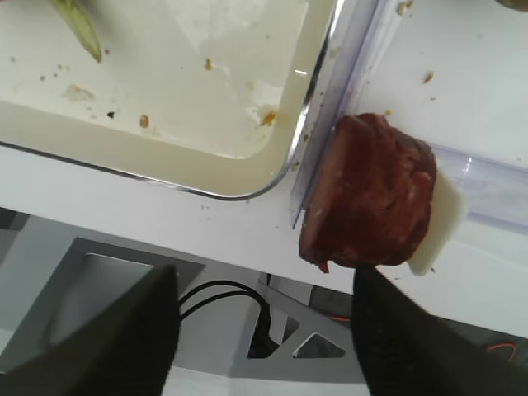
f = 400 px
required TCP move to reach the tray at (207,186):
1.1 inches to the left, then 0.1 inches up, then 3.2 inches forward.
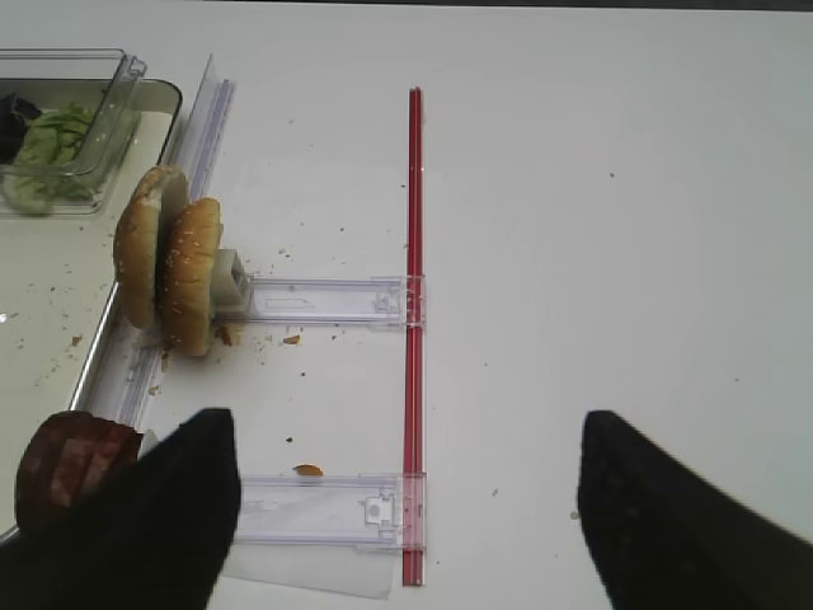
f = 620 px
required TCP move to reach the meat patties:
5.9 inches to the left, then 4.0 inches down, then 5.1 inches forward.
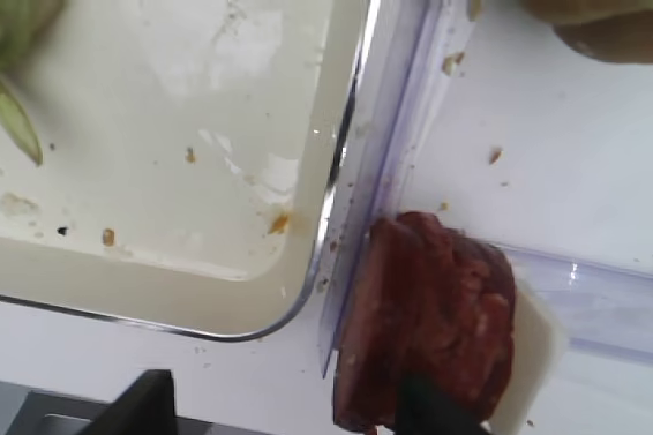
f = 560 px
required TCP move to reach the meat patties at (427,330):
1.4 inches to the right, then 0.2 inches up, then 1.0 inches forward.
